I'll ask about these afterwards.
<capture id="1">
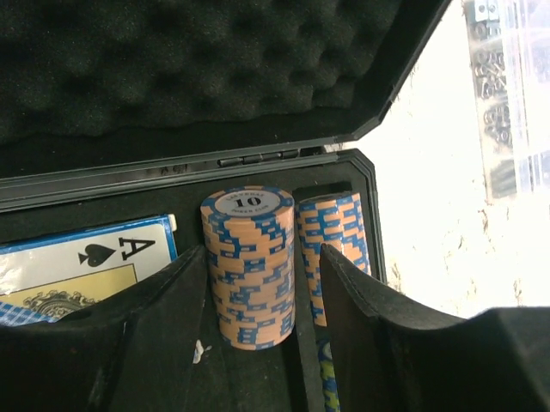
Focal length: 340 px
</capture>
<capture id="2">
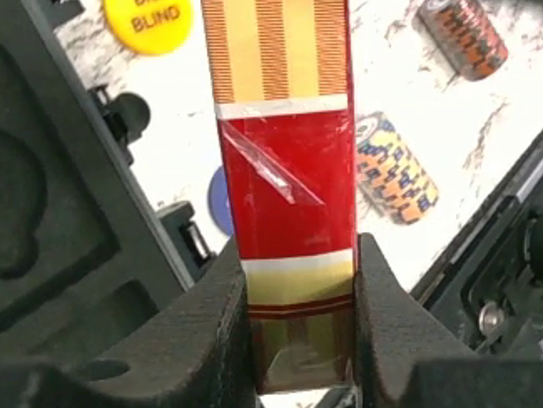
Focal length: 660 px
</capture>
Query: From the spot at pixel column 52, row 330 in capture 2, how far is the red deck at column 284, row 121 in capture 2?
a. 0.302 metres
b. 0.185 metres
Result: b
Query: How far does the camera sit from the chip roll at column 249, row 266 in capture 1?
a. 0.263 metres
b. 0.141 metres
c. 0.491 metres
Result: b
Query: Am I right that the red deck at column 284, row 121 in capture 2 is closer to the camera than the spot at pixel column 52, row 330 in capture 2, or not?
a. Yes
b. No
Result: a
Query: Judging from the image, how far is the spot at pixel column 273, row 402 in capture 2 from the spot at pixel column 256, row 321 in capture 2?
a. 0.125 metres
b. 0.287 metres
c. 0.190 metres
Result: b
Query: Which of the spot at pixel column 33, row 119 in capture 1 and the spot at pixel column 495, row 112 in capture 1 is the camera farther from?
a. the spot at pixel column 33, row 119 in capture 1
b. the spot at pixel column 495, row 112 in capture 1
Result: b
